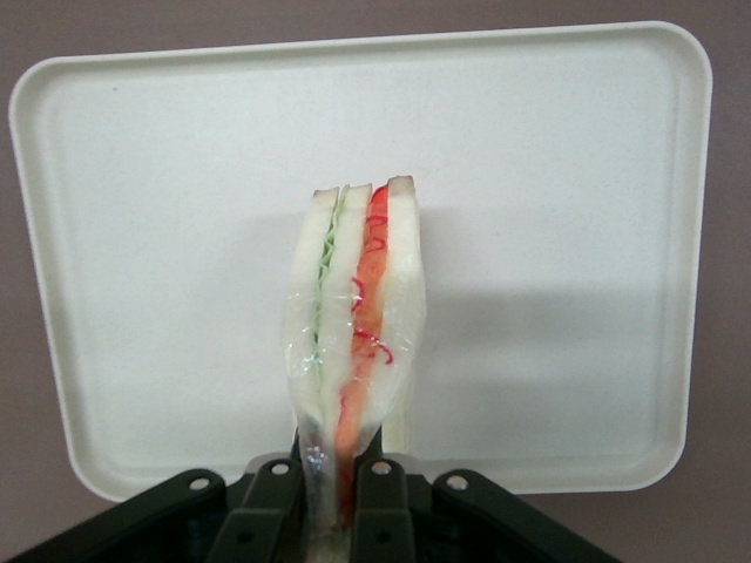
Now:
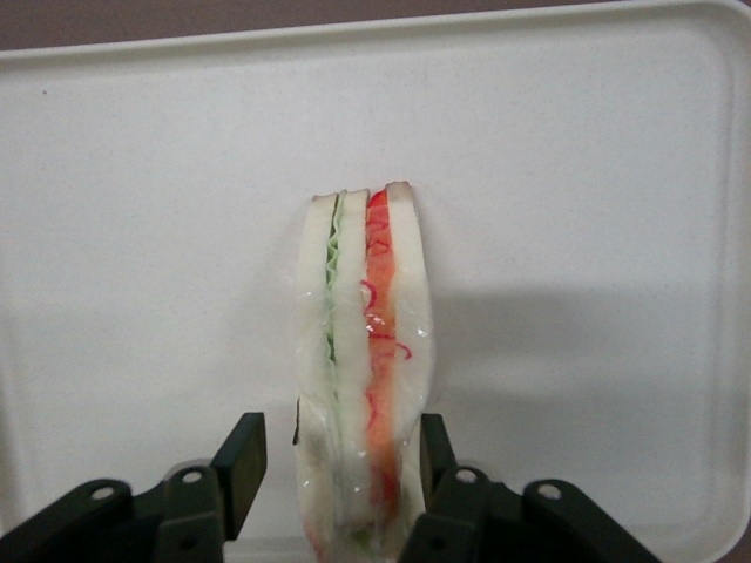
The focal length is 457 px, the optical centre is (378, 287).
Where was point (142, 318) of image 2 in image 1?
[190, 278]
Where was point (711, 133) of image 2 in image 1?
[661, 132]
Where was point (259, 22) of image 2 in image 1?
[293, 34]
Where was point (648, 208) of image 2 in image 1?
[609, 193]
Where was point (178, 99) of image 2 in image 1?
[225, 96]
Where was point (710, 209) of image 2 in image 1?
[659, 195]
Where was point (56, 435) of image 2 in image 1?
[116, 375]
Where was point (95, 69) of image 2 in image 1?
[157, 71]
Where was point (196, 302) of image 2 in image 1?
[236, 265]
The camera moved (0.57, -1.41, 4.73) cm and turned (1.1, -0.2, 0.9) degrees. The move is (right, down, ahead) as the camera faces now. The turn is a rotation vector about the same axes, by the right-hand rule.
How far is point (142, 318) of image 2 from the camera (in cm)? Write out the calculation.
Same point in image 1: (190, 278)
Lens distortion: small
With the camera's turn undone = (190, 278) rotated by (-1.1, 0.2, -0.9) degrees = (192, 290)
Parallax in x = 192 - 142 = 50 px
Pixels from centre = 192 - 378 = -186 px
Depth = (focal length * move right - pixels from centre * move ahead) / parallax = (457 * 0.57 - (-186) * 4.73) / 50 = (260.49 - (-879.78)) / 50 = 1140.27 / 50 = 22.8 cm
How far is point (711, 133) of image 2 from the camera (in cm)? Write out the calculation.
Same point in image 1: (661, 132)
Lens distortion: small
With the camera's turn undone = (661, 132) rotated by (-1.1, 0.2, -0.9) degrees = (659, 137)
Parallax in x = 659 - 711 = -52 px
Pixels from centre = 659 - 378 = 281 px
Depth = (focal length * move right - pixels from centre * move ahead) / parallax = (457 * 0.57 - 281 * 4.73) / (-52) = (260.49 - 1329.13) / (-52) = -1068.64 / (-52) = 20.6 cm
